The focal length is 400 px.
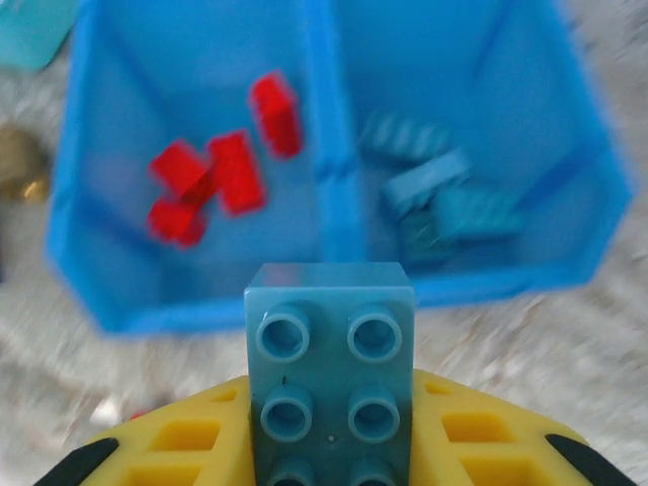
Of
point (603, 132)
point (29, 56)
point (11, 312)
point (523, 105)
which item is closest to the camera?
point (603, 132)

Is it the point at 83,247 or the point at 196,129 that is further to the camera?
the point at 196,129

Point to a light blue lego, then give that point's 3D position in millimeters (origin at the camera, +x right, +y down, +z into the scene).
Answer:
[329, 345], at (1, 19, 72)

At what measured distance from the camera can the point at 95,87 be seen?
246 mm

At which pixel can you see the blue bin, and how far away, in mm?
(506, 278), 244 mm

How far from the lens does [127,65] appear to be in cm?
29.1

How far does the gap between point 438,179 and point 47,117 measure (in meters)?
0.354

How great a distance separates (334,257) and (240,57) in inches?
8.51

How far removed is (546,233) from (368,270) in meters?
0.232

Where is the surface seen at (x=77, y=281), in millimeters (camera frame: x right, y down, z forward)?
(-133, 21, 210)

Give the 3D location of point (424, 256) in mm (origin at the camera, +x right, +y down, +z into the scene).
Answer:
(72, 10, 286)

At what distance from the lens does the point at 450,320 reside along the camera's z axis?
292 mm

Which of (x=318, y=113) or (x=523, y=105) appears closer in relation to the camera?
(x=318, y=113)

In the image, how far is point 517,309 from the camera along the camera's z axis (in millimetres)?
293

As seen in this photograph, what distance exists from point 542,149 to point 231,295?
0.791 ft

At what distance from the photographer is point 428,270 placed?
0.988 feet

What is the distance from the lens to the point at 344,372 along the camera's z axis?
7.2cm

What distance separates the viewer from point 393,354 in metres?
0.069

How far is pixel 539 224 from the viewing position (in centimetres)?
27.2
